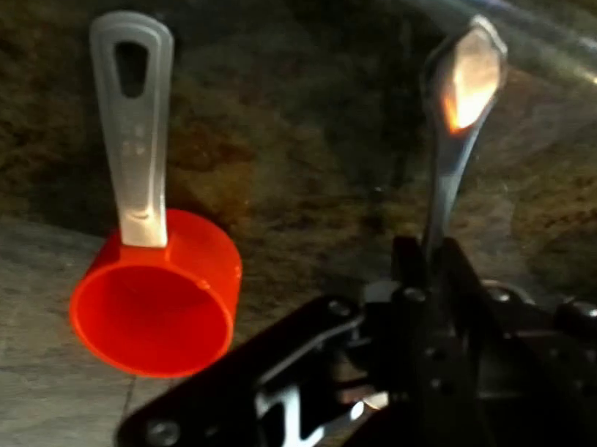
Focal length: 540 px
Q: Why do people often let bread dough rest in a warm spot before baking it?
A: So the yeast makes it rise.
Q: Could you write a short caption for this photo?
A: A robot gripper works near a measuring cup on a dark, mottled surface.
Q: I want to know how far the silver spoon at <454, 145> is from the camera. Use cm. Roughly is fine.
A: 14 cm
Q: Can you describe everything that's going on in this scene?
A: A black mechanical gripper reaches in from the bottom of the view, next to a shiny metal utensil. To the left is a scoop-like cup with a long handle. They are all seen against a dark, mottled brown and grey surface.
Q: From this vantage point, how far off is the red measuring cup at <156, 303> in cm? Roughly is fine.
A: 19 cm
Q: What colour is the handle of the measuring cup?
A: The handle is grey.
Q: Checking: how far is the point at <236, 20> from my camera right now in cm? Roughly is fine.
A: 14 cm
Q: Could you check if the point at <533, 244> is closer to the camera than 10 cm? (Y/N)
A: N
